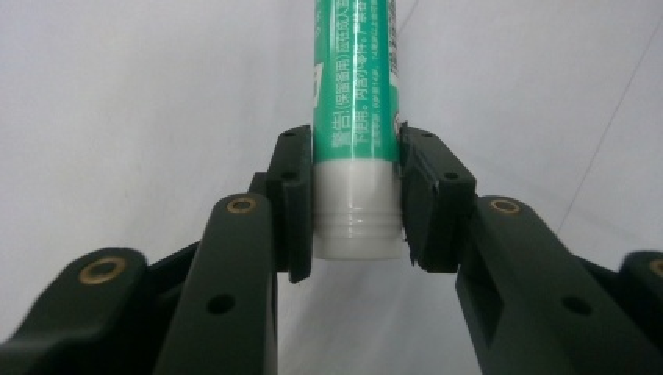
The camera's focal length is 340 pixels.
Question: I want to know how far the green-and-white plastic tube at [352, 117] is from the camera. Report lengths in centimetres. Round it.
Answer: ~9 centimetres.

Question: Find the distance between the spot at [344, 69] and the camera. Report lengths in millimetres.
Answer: ~96 millimetres.

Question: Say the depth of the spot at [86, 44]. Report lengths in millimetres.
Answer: ~154 millimetres.

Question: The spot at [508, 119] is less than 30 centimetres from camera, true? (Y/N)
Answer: Y.

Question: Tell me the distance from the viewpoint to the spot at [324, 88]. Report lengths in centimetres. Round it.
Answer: ~10 centimetres.

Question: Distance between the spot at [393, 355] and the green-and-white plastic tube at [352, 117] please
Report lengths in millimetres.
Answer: ~91 millimetres.

